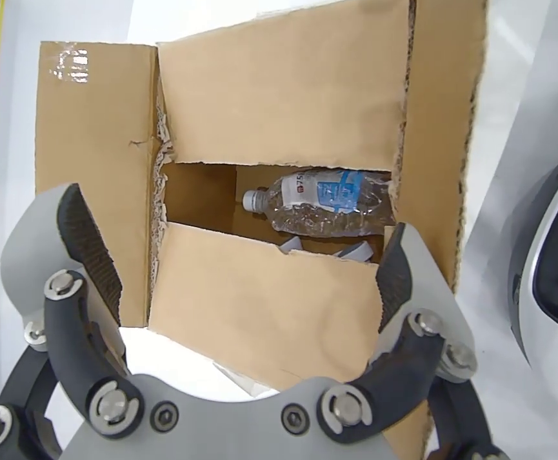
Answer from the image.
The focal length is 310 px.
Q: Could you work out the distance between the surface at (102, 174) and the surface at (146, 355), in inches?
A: 16.8 in
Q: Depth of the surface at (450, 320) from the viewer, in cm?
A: 9.3 cm
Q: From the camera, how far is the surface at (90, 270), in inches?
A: 3.4 in
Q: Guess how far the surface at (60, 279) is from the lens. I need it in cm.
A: 7.5 cm
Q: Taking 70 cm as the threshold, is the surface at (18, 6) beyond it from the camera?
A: yep
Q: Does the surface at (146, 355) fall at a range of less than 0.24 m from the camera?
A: nope
